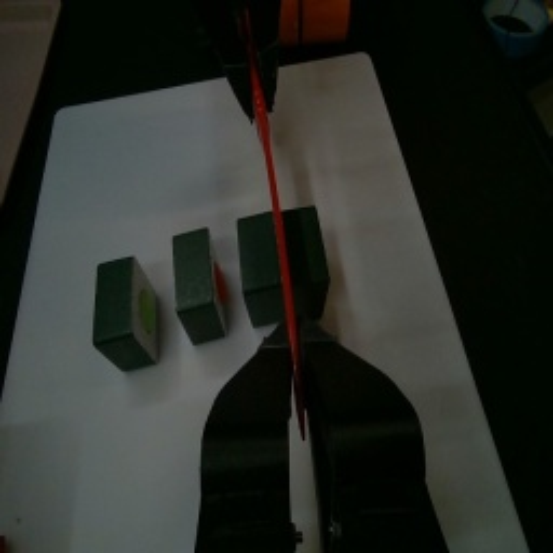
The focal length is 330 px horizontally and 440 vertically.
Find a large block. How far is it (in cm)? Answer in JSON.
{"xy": [126, 305], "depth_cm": 15.4}
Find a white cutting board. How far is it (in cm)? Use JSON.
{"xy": [96, 459], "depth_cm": 16.0}
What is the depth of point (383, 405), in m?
0.078
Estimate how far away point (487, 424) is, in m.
0.154
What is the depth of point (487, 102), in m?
0.225
